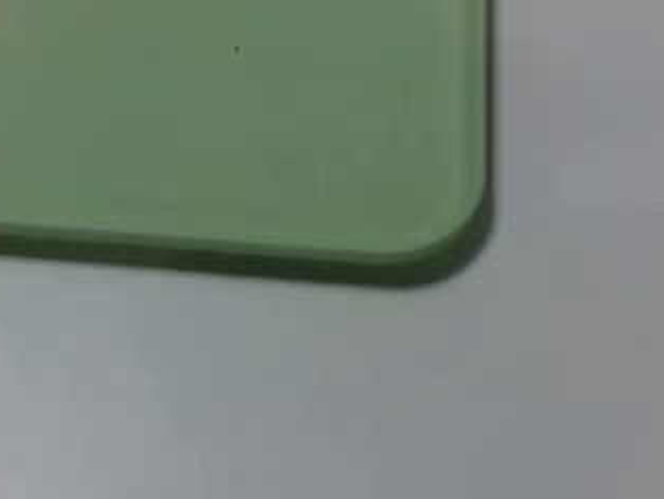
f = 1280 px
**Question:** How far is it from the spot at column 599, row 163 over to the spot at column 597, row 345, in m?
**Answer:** Roughly 0.066 m

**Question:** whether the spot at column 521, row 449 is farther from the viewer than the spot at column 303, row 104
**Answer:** No

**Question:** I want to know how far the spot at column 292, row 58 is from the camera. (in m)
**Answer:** Roughly 0.435 m

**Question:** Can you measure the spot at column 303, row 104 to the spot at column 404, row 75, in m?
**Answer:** Roughly 0.036 m

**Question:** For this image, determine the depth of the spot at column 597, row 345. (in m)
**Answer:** Roughly 0.386 m

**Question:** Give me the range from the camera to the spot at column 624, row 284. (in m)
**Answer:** Roughly 0.398 m

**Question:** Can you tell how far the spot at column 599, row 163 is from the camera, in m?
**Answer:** Roughly 0.420 m

